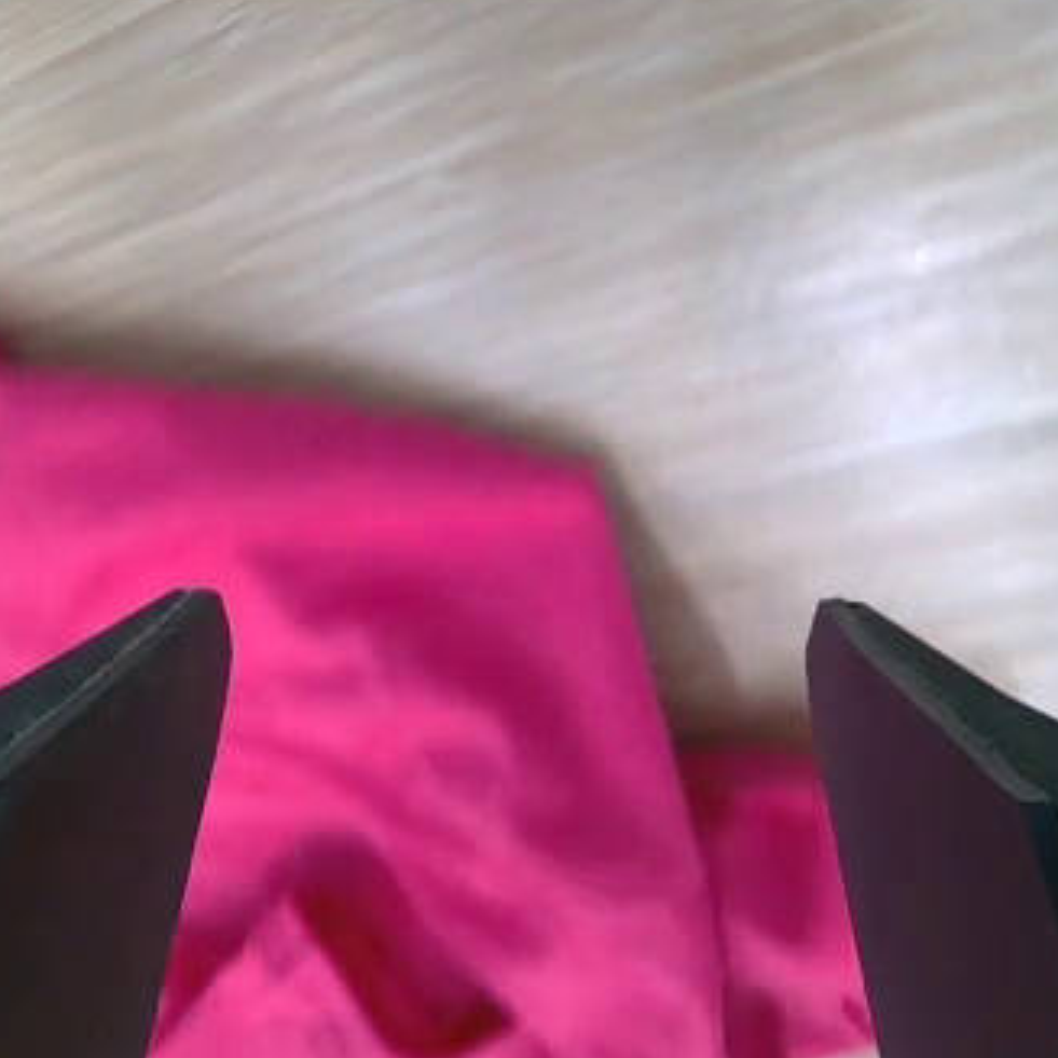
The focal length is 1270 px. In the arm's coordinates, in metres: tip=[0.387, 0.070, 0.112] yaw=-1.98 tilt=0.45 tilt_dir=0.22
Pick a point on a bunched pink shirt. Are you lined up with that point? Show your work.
Bunched pink shirt: pixel (367, 635)
Going straight down, the gripper lands at: (665, 314)
Error right in the picture ≈ -0.054 m
Error up in the picture ≈ -0.067 m
Picture right, in the arm's axes = (cos(yaw), sin(yaw)) = (cos(-1.98), sin(-1.98)) = (-0.398, -0.917)
Picture up, in the arm's axes = (-sin(yaw), cos(yaw)) = (0.917, -0.398)
Move = error right * picture right + error up * picture up = -0.054 * (-0.398, -0.917) + (-0.067) * (0.917, -0.398) = (-0.040, 0.076) m
Target = tip + move = (0.387, 0.070) + (-0.040, 0.076) = (0.347, 0.146) m
Length of the move = sqrt((-0.040)^2 + 0.076^2) = 0.086 m
Lined up (within 0.02 m)? 0.086 >= 0.02, so no
